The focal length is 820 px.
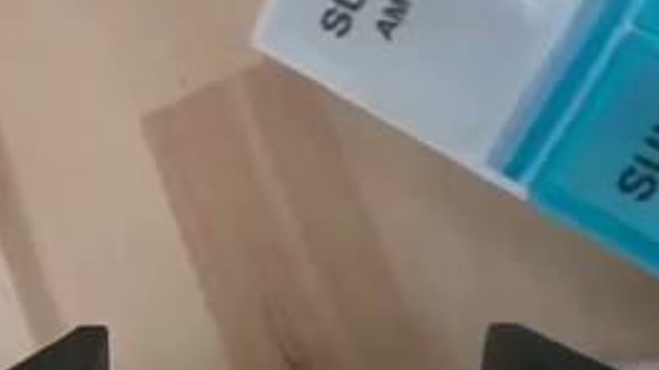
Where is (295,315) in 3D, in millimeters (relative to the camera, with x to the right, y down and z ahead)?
(-7, 27, 167)

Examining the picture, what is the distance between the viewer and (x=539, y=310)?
0.156 meters

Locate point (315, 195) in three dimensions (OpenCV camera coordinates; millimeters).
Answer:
(-3, 2, 165)

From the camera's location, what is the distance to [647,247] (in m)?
0.118

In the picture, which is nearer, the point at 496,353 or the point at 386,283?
the point at 496,353

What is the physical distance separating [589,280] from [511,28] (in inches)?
2.12

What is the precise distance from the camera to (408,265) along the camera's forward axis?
16.1 cm

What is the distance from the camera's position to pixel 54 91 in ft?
0.586

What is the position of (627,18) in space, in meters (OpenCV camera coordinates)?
(0.040, -0.023, 0.119)

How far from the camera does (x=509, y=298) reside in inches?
6.19

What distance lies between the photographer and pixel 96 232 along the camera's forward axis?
0.177 meters

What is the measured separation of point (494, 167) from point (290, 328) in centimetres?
6.2

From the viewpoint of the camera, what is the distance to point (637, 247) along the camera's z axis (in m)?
0.118

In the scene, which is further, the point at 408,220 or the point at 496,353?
the point at 408,220

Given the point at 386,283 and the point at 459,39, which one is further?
the point at 386,283

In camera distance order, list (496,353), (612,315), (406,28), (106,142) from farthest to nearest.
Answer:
(106,142)
(612,315)
(406,28)
(496,353)

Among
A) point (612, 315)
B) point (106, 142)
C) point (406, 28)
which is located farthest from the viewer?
point (106, 142)

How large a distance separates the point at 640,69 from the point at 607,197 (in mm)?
18

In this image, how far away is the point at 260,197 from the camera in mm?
168

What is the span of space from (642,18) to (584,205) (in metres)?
0.026

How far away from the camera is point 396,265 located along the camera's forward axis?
162mm

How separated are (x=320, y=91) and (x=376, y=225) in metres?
0.028

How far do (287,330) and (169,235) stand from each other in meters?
0.032
